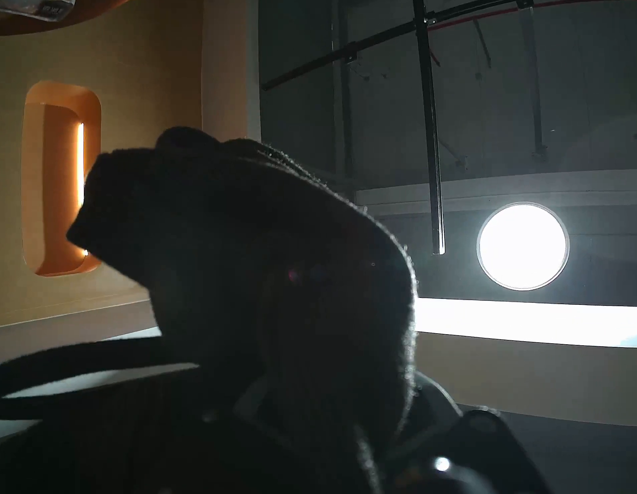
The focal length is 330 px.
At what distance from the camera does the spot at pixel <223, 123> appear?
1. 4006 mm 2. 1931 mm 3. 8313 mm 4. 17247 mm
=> 2.
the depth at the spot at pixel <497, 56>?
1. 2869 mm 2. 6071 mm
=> 1.
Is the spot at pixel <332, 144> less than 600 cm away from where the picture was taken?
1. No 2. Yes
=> 2.
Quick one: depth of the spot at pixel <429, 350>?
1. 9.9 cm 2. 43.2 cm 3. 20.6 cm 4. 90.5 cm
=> 4.
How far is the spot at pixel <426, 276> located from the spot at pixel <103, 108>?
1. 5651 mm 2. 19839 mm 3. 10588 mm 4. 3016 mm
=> 4.
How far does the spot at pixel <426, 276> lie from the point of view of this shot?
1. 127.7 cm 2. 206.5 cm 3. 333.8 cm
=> 3.
